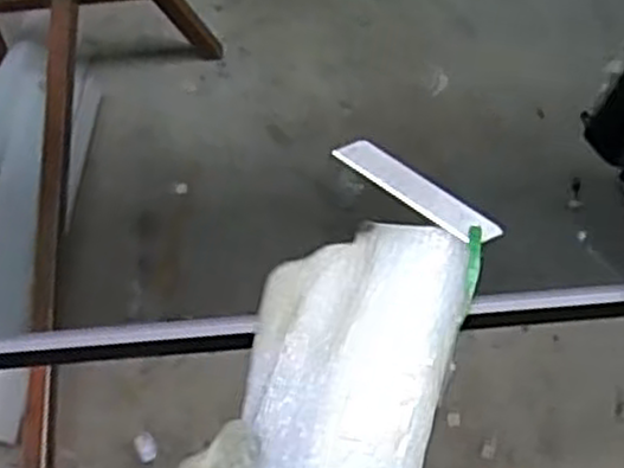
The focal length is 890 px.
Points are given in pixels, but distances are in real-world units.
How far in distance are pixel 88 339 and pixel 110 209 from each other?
103.6cm

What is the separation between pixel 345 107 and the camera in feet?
4.719

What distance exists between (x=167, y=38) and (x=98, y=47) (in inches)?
4.59

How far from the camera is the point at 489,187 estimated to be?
1365 mm

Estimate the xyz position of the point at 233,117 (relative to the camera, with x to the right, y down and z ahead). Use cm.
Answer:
(-13.5, -20.4, 157.1)

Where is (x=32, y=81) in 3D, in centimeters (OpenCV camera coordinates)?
(-44.3, -24.6, 147.1)

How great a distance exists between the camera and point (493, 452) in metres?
1.300

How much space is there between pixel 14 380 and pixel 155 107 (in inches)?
19.90

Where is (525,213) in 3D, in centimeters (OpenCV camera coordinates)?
(33.3, -3.1, 135.7)

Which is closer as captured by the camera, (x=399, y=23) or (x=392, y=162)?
(x=392, y=162)

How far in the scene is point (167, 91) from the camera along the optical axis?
5.125ft

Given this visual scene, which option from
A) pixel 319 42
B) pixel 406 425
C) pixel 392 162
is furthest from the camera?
pixel 319 42

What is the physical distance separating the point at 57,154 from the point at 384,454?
3.591 feet

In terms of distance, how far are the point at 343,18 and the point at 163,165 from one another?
1.351ft

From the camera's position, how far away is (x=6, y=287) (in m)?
1.420

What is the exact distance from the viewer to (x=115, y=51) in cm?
158.4

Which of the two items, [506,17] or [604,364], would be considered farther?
[506,17]

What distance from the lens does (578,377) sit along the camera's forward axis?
1311 millimetres

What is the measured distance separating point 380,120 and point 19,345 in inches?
38.42

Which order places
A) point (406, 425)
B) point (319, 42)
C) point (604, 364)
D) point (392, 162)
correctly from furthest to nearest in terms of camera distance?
point (319, 42) → point (604, 364) → point (392, 162) → point (406, 425)

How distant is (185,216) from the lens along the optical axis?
5.042 ft

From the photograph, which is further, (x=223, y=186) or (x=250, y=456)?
(x=223, y=186)

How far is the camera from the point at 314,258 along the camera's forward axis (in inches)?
13.61
